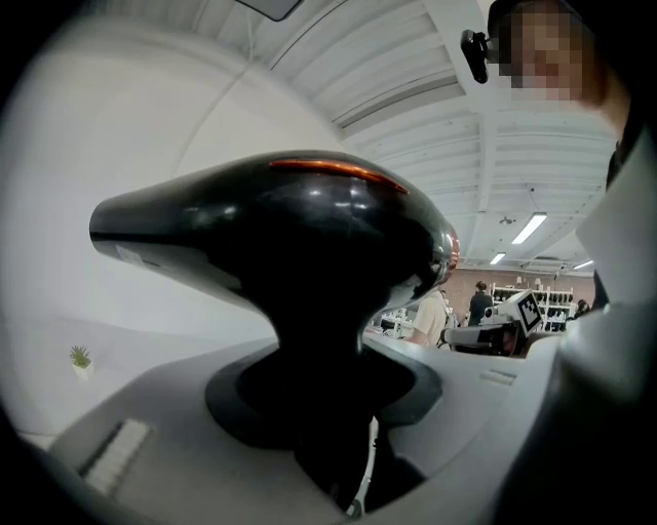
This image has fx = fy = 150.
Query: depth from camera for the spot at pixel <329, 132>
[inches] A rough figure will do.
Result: 45
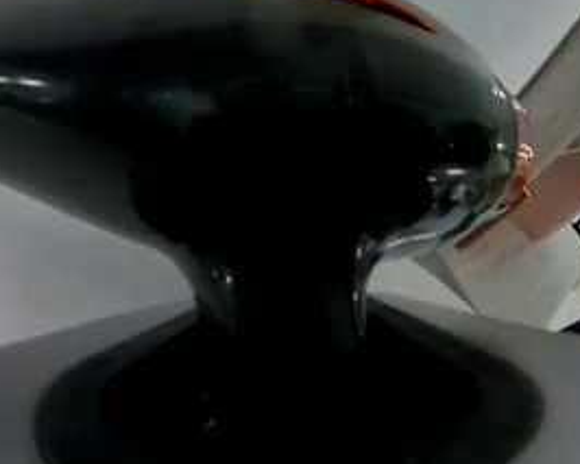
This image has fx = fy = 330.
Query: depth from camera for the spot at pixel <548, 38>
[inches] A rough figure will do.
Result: 17
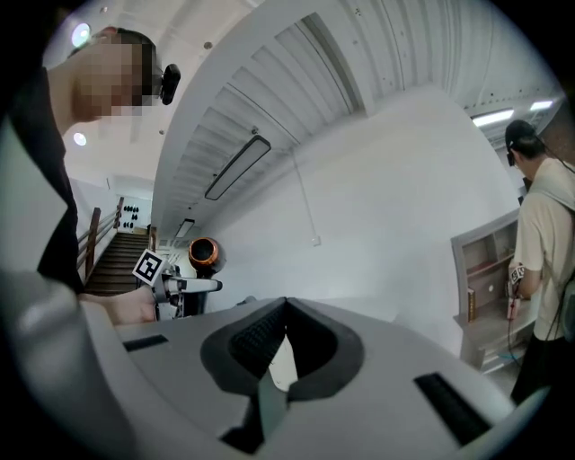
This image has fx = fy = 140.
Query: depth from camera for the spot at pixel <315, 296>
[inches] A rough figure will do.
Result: 49
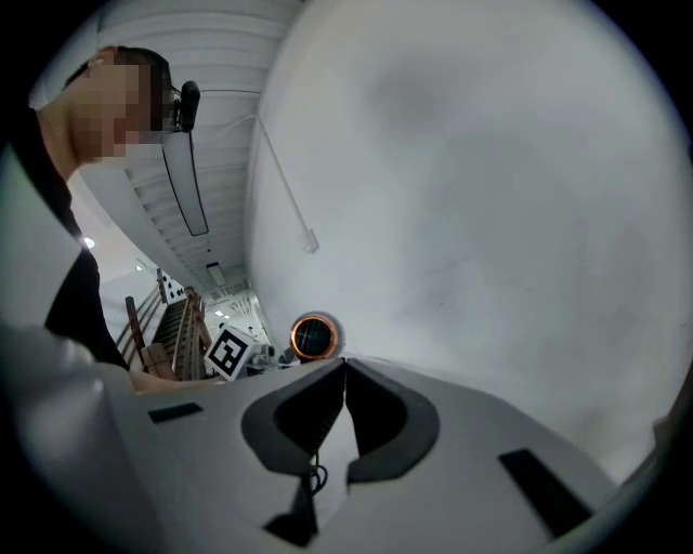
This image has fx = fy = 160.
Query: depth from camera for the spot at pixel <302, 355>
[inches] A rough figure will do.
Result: 7
